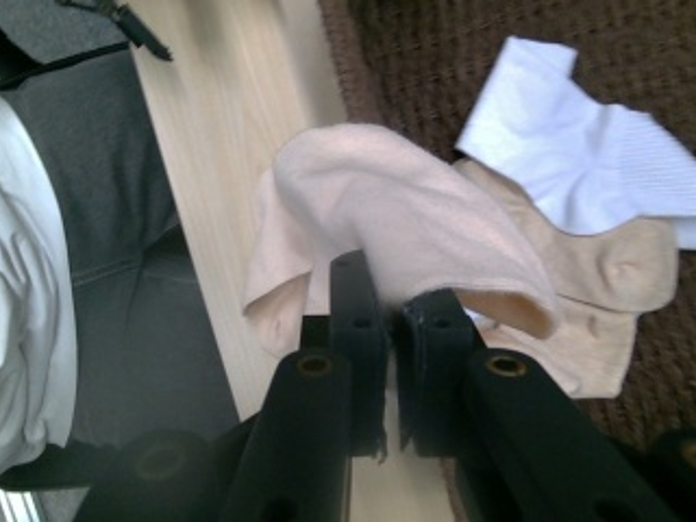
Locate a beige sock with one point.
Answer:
(390, 218)

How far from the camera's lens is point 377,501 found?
0.349 m

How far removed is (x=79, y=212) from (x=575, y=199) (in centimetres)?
40.9

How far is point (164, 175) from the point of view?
1.456 feet

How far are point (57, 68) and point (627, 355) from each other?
56.8 cm

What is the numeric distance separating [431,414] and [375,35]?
1.011 ft

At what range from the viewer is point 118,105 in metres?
0.419

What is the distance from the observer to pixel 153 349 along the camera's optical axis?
1.468 ft

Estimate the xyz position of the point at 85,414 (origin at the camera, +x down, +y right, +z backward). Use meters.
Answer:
(0.149, -0.255, -0.452)

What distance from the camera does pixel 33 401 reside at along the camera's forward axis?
1.415 feet

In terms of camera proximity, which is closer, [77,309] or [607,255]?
[607,255]

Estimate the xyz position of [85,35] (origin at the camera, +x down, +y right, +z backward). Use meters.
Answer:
(-0.509, -0.592, -1.048)

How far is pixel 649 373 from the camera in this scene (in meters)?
0.323

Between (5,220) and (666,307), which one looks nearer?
(666,307)

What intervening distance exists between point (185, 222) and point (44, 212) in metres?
0.159

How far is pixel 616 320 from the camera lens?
30.0cm

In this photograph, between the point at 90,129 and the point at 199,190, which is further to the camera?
the point at 90,129

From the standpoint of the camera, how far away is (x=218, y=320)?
0.356 meters
